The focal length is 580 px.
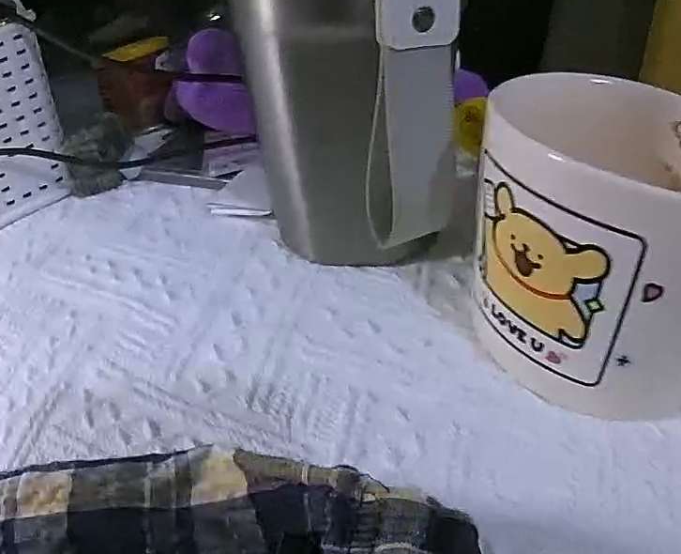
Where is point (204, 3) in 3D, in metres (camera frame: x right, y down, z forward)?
(-0.105, -0.215, 0.404)

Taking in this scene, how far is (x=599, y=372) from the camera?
6.09 inches

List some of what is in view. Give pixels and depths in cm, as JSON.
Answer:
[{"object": "steel tumbler", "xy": [327, 76], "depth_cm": 18.4}, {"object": "mug", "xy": [609, 254], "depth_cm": 13.4}]

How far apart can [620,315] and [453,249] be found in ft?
0.336

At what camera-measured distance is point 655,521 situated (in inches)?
5.25

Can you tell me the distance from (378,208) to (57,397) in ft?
0.435

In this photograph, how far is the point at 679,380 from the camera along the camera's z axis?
0.500 ft

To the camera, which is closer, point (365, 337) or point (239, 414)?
point (239, 414)

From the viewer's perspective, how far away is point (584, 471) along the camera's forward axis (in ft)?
0.490

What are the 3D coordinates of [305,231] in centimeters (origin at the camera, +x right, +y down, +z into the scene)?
(-1.4, -1.8, 23.2)

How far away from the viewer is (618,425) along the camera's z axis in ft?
0.530

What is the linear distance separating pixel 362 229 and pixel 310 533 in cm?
13.2

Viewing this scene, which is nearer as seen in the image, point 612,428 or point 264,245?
point 612,428

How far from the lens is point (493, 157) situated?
15.7 cm

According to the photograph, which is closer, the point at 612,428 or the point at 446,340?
the point at 612,428

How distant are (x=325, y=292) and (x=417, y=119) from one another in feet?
0.255

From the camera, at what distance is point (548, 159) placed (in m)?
0.136

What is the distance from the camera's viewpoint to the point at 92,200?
1.022ft
